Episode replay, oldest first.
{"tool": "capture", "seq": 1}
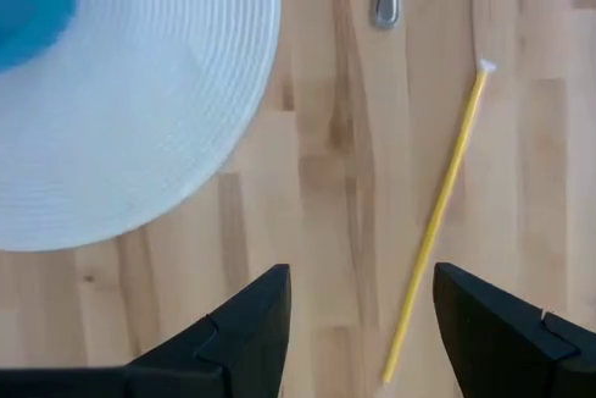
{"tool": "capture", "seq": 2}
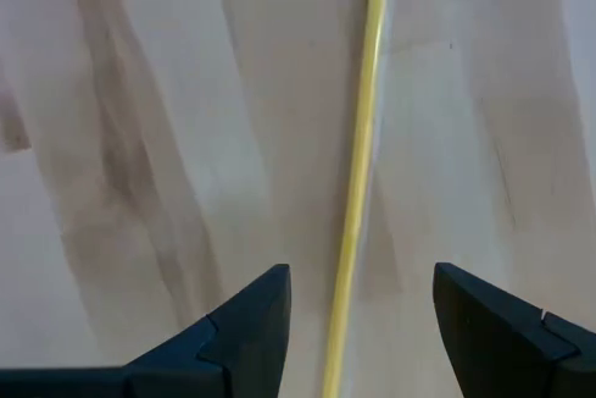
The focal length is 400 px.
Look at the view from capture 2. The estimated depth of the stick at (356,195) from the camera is 0.160 meters.
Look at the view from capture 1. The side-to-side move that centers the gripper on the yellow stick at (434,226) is 0.069 meters right.
